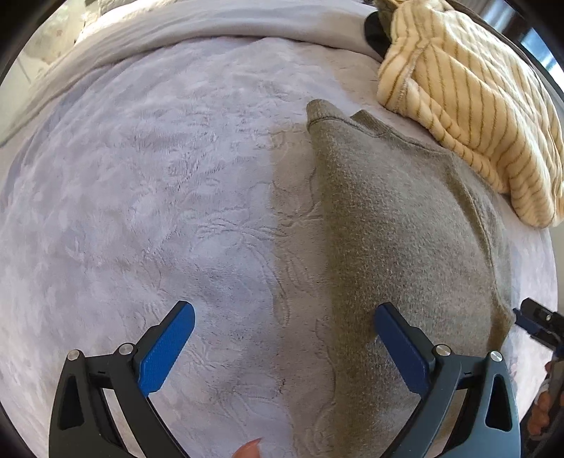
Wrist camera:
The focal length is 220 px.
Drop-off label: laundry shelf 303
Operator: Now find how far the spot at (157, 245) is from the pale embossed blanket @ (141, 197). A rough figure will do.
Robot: approximately 2in
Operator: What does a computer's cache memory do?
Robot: It keeps frequently used data close to the processor so it can be reached quickly.
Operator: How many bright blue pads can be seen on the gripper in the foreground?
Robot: Two blue pads
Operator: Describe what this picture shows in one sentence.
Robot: A gripper reaches over a pale, patterned cloth on which a grey-brown knitted item lies, with a cream ribbed fabric in the upper right corner.
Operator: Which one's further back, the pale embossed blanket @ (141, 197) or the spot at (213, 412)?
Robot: the pale embossed blanket @ (141, 197)
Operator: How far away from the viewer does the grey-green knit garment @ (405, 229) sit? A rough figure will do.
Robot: approximately 5in
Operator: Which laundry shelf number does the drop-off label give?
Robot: Shelf 303
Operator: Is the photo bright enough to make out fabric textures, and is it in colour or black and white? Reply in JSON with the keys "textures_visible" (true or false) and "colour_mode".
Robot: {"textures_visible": true, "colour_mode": "colour"}
